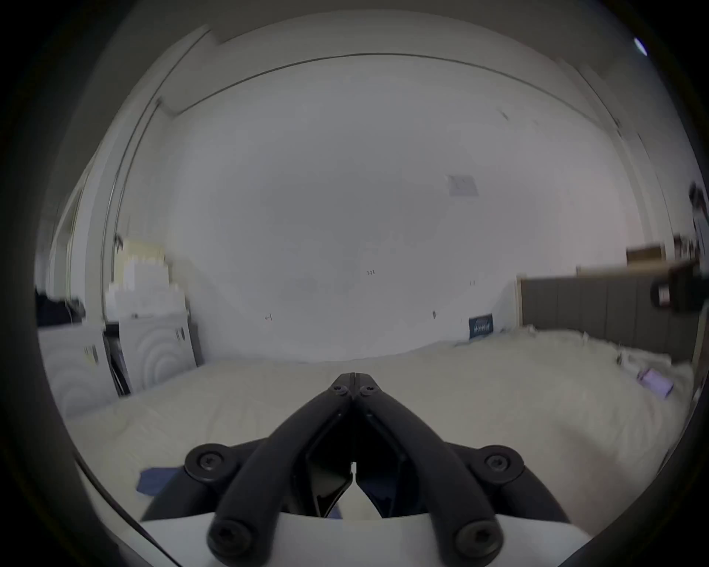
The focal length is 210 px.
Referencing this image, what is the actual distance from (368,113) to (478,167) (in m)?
0.873

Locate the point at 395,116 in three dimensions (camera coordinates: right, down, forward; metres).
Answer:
(0.290, -1.205, 1.172)

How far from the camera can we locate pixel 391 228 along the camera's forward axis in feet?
3.819

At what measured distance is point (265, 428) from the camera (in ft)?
1.525

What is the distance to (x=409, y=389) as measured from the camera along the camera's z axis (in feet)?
2.102

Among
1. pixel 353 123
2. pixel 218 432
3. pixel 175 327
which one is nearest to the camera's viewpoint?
pixel 218 432

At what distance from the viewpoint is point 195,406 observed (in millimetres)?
530

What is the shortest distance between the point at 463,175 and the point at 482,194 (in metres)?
0.177

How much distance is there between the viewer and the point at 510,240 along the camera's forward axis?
1.129m

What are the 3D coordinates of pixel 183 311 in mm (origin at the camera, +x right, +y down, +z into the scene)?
(-1134, 180, 1072)

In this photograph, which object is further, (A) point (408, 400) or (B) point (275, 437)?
(A) point (408, 400)

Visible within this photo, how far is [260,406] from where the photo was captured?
584 mm

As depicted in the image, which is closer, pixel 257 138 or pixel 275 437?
pixel 275 437

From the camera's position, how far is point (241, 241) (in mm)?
1202

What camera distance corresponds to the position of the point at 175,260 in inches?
48.67

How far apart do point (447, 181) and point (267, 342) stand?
151.9 cm

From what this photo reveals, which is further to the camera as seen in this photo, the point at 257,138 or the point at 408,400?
the point at 257,138

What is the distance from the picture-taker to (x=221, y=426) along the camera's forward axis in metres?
0.443

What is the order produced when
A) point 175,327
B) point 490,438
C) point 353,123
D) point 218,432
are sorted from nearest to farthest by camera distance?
point 490,438 → point 218,432 → point 175,327 → point 353,123

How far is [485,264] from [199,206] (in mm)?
2042

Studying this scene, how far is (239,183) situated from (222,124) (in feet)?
2.522

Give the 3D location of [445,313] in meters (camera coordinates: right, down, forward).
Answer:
(0.525, 0.171, 1.139)

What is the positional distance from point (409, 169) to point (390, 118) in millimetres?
467
